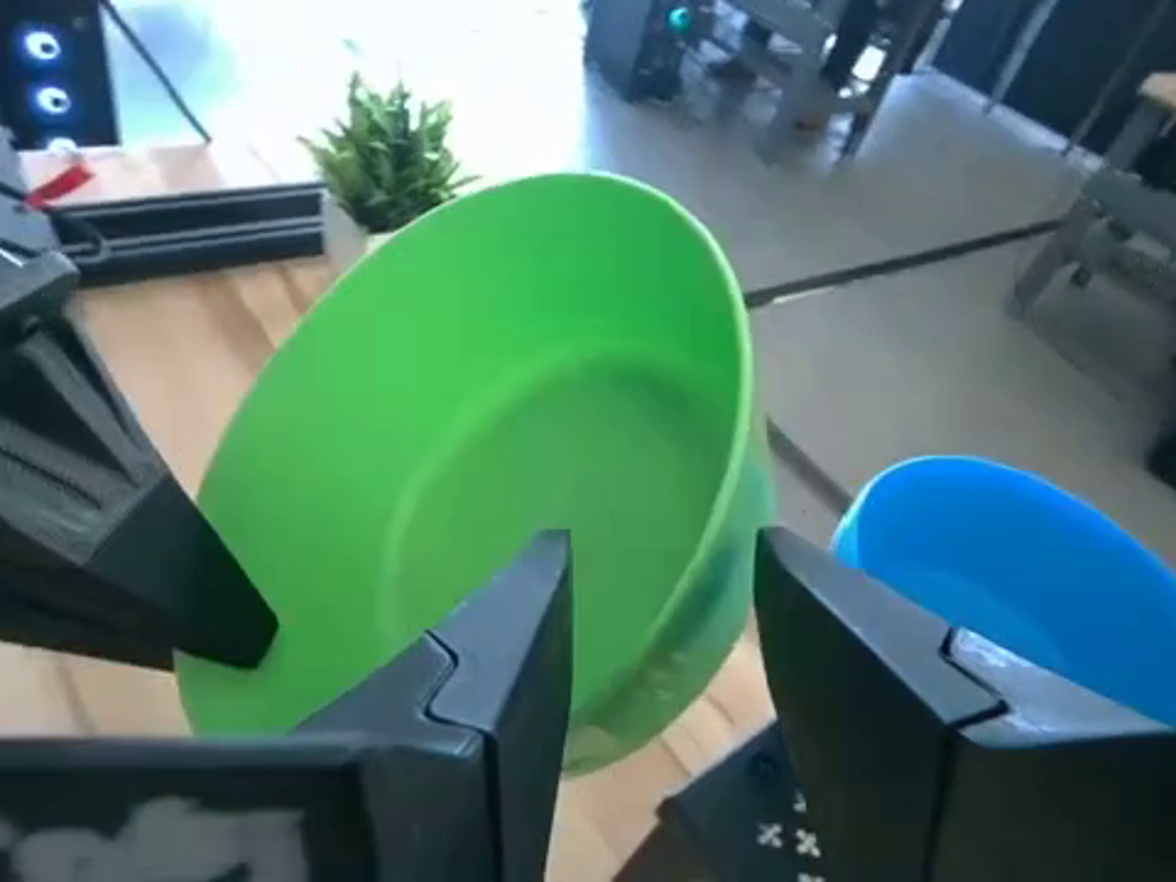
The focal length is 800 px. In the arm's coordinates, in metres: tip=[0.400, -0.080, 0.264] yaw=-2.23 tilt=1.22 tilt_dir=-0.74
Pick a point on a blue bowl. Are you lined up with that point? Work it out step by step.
Blue bowl: at (978, 540)
Spot straight below the gripper: (685, 572)
Error right in the picture ≈ 0.134 m
Error up in the picture ≈ 0.108 m
Picture right, in the arm's axes = (cos(yaw), sin(yaw)) = (cos(-2.23), sin(-2.23)) = (-0.612, -0.790)
Picture up, in the arm's axes = (-sin(yaw), cos(yaw)) = (0.790, -0.612)
Move = error right × picture right + error up × picture up = 0.134 × (-0.612, -0.790) + 0.108 × (0.790, -0.612) = (0.003, -0.172) m
New position = tip + move = (0.400, -0.080) + (0.003, -0.172) = (0.403, -0.252) m
Distance to move = √(0.003² + (-0.172)²) = 0.172 m
Lined up (within 0.02 m)? 0.172 ≥ 0.02, so no
